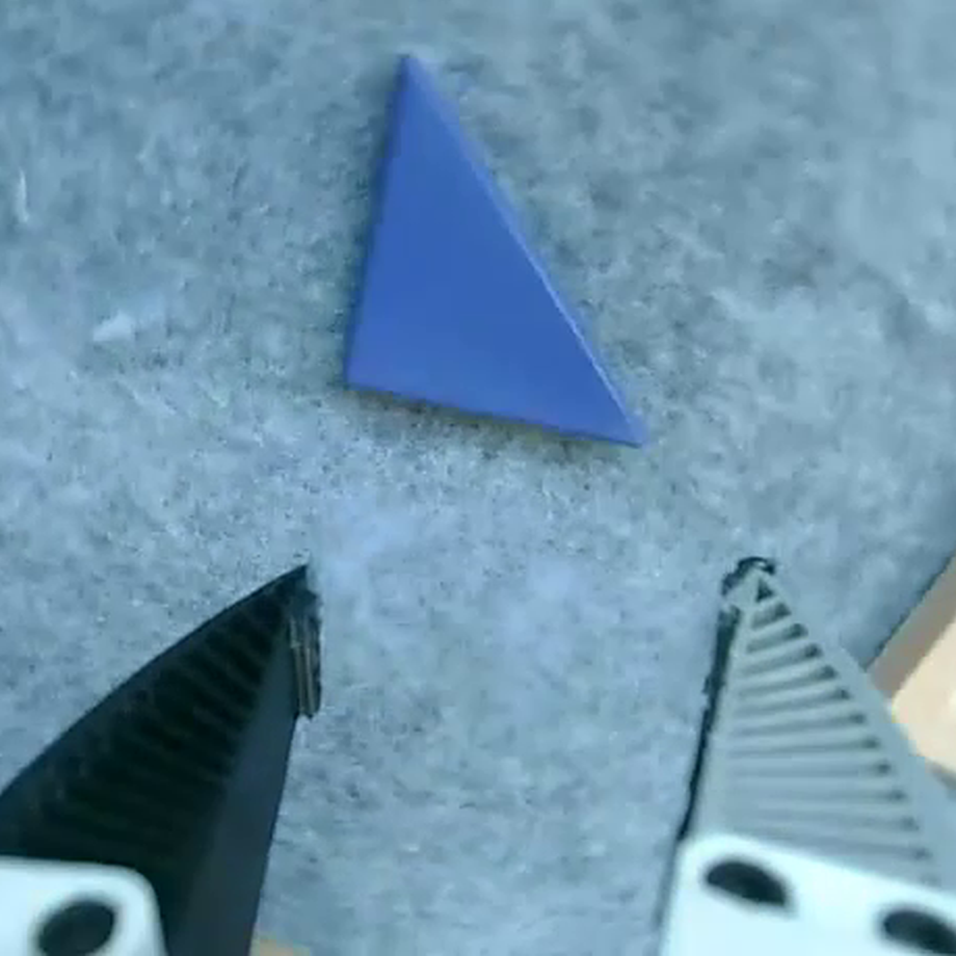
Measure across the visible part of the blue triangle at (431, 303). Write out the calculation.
True size ≈ 3.0 cm
Edges: (344, 355), (527, 247)
Size in pixels = sqrt((527 - 344)^2 + (355 - 247)^2) = 212 px
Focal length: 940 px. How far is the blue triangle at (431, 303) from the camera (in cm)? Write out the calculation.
Depth = focal length * true size / size in pixels = 940 * 3.0 / 212 = 13.3 cm
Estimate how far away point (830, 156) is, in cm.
13.4
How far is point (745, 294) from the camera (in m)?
0.141
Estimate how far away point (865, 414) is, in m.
0.149
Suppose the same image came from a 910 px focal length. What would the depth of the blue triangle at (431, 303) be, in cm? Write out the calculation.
Depth = focal length * true size / size in pixels = 910 * 3.0 / 212 = 12.9 cm
